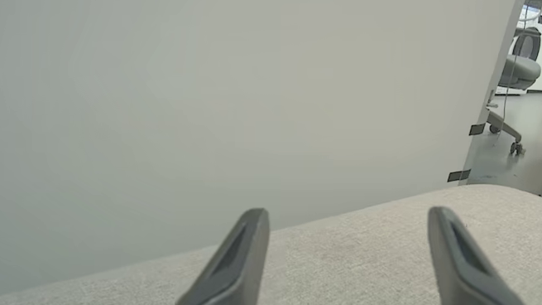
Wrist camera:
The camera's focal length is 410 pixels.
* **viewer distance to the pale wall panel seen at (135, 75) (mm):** 445
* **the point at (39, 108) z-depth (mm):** 421
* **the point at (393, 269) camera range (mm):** 292
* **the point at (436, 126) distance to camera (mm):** 667
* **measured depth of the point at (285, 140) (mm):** 547
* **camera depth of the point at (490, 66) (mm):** 670
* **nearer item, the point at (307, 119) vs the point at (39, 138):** point at (39, 138)
